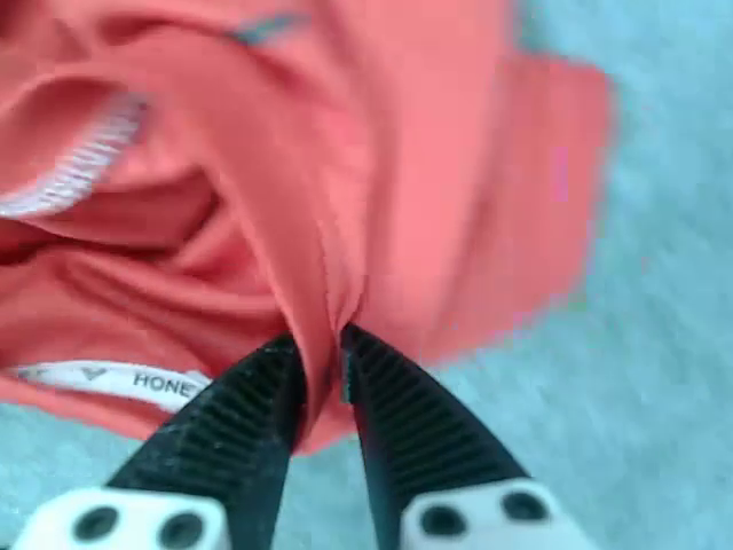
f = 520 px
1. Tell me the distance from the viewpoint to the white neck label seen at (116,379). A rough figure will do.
Its depth is about 15cm.
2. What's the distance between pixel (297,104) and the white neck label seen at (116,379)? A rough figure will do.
My estimate is 9cm.
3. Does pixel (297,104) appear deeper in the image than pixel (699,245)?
no
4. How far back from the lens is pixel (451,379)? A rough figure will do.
Close to 20cm.
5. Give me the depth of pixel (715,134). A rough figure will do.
It's roughly 17cm from the lens.
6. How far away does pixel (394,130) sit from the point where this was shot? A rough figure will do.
15cm or so.
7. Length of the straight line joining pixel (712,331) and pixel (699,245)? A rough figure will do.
Somewhere around 4cm.
